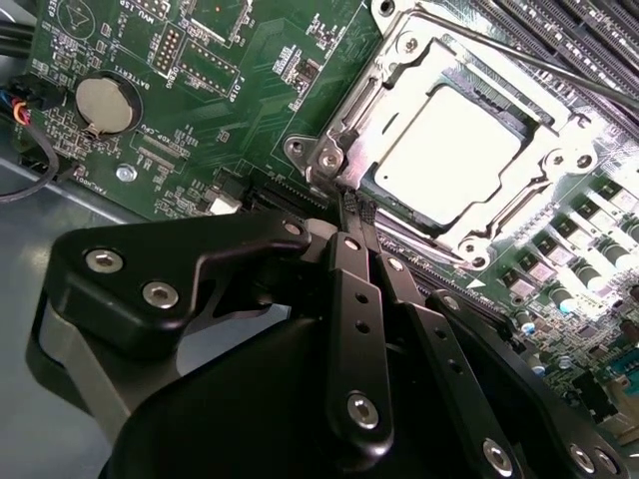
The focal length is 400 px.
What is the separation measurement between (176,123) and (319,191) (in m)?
0.060

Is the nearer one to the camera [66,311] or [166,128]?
[66,311]

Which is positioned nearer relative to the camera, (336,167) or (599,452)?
(599,452)

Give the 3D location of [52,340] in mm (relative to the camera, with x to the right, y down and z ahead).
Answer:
(-51, 20, 75)

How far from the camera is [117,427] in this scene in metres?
0.063

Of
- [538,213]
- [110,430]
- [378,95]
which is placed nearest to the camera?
[110,430]

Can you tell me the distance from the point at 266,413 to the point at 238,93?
112 mm

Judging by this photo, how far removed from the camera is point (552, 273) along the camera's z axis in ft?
0.577

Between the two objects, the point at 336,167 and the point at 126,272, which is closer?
the point at 126,272

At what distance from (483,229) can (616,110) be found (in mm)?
61

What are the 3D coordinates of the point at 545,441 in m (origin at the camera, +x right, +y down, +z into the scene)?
(0.046, 0.042, 0.079)

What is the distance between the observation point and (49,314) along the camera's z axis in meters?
0.073

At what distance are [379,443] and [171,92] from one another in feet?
0.435

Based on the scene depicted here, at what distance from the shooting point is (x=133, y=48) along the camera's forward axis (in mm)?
135

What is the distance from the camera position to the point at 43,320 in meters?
0.075

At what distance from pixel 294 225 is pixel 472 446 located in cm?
7.2

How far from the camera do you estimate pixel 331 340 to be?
7.7 cm

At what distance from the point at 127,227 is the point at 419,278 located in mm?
127

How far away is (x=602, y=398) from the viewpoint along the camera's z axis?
0.196 meters

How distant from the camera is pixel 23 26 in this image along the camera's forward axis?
14.4cm

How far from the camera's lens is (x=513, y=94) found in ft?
0.446

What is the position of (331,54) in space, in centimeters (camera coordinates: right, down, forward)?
(0.5, -6.2, 13.4)

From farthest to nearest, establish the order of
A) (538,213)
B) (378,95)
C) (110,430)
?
(538,213)
(378,95)
(110,430)
